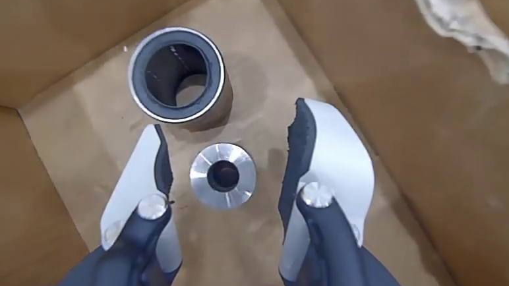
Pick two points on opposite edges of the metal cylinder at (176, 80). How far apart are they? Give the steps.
True span: about 5.1 cm
Edges: (130, 92), (225, 68)
Apparent span = sqrt((225 - 130)^2 + (92 - 68)^2) = 98 px
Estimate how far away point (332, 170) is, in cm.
8.4
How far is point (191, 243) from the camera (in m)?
0.223
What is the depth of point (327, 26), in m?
0.180
